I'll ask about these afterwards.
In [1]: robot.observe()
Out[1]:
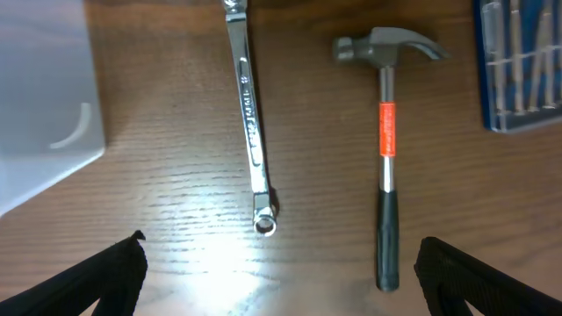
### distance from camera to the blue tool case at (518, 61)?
7 in

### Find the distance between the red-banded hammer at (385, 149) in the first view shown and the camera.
7 in

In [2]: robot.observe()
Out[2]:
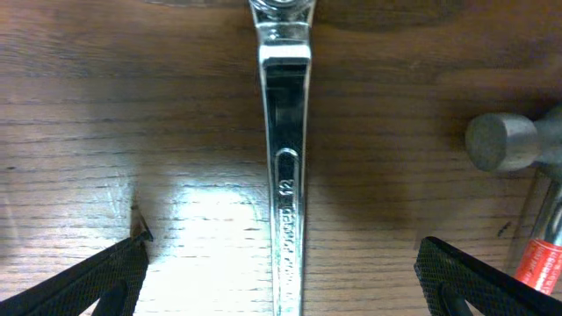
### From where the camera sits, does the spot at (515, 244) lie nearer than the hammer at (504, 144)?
no

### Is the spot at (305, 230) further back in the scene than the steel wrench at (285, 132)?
yes

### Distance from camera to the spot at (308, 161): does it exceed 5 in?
no

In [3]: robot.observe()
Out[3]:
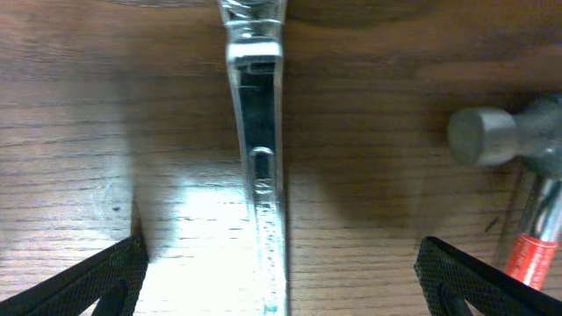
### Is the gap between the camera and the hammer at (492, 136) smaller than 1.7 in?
no

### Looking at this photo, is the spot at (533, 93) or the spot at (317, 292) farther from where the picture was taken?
the spot at (317, 292)

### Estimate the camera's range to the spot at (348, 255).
4 in

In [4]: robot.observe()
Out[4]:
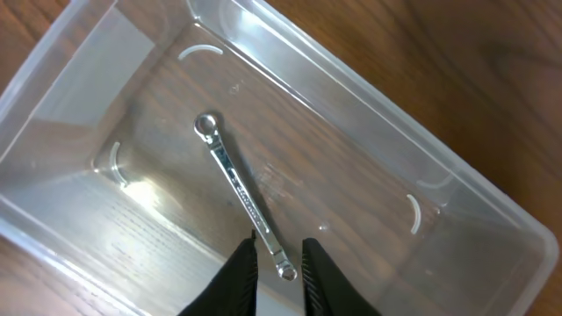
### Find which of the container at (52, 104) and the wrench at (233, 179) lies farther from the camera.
the wrench

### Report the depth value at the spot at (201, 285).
10 in

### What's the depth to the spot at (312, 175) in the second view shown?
4 in

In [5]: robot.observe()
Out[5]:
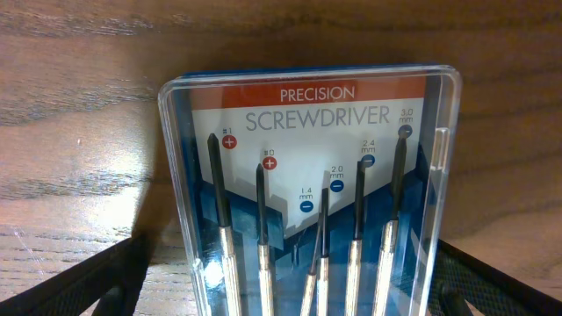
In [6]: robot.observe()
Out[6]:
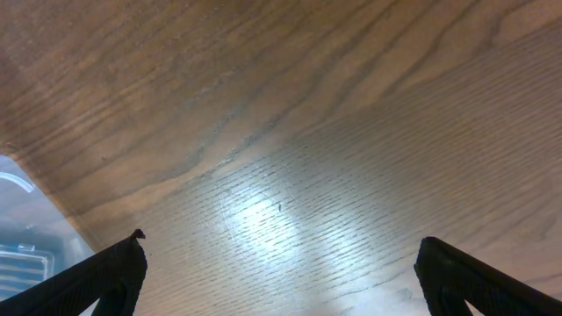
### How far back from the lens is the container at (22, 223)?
10 in

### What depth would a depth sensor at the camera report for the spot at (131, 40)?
8 in

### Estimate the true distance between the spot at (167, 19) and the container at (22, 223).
9 in

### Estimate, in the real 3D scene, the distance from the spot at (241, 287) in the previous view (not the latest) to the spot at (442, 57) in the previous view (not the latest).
4 in

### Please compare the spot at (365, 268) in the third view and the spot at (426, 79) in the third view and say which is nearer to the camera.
the spot at (426, 79) in the third view

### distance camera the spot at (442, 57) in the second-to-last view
3 in

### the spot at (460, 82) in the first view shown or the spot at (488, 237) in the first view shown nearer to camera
the spot at (460, 82) in the first view shown

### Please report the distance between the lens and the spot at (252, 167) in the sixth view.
9 in

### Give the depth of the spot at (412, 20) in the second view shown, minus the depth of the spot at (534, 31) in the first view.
-4 in

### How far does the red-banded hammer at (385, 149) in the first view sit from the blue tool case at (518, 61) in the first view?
4 in

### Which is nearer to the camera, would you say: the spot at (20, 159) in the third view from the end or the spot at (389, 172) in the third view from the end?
the spot at (20, 159) in the third view from the end

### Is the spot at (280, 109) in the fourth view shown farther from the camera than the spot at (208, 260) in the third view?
yes

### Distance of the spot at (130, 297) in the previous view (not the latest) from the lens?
3 in

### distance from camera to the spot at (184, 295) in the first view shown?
9 in

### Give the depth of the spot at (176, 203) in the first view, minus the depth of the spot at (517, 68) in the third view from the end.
-3 in

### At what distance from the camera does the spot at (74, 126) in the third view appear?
3 in

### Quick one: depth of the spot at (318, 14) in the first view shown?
7 in

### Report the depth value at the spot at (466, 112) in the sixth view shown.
8 in

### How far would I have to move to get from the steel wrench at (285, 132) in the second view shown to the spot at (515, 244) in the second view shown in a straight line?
4 in

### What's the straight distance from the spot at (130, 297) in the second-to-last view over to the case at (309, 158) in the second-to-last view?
3 in

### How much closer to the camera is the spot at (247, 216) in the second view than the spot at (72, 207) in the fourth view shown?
6 in

